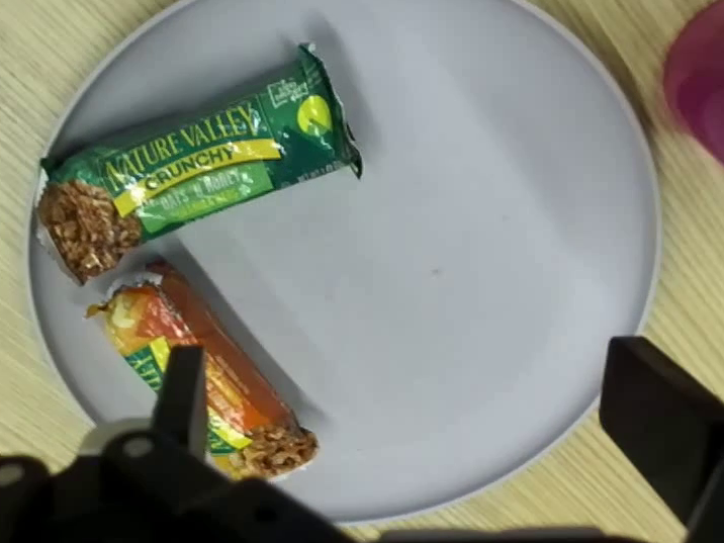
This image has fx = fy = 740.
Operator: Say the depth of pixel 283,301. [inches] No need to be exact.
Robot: Roughly 13 inches.
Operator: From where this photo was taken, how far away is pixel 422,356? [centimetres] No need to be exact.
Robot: Roughly 35 centimetres.
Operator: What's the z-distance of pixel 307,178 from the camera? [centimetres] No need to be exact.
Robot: Roughly 28 centimetres.
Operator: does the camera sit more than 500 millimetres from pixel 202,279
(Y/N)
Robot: N.
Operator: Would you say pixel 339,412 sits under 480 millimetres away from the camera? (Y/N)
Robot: Y.
